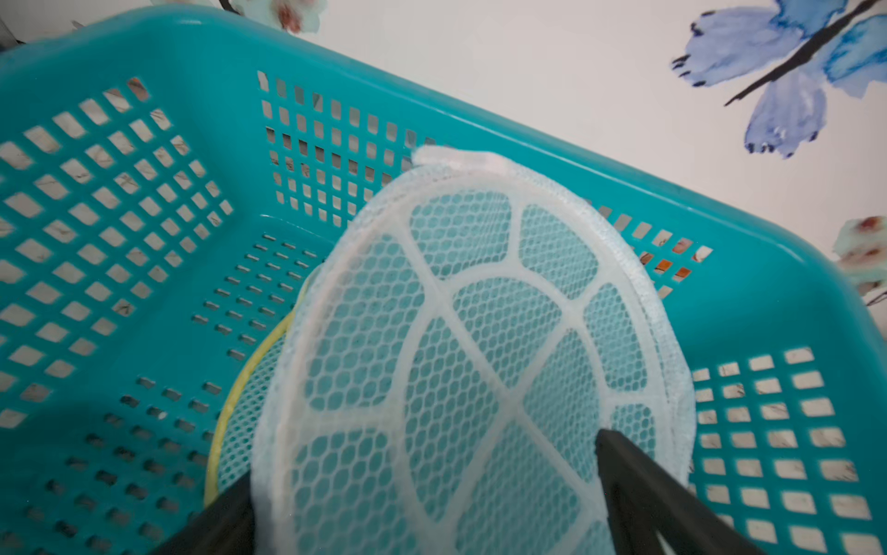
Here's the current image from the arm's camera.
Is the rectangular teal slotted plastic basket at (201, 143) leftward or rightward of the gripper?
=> left
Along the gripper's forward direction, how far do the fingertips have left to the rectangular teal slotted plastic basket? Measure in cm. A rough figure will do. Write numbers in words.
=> eleven centimetres
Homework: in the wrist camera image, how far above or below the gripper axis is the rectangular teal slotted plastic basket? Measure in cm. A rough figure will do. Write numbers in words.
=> seven centimetres up
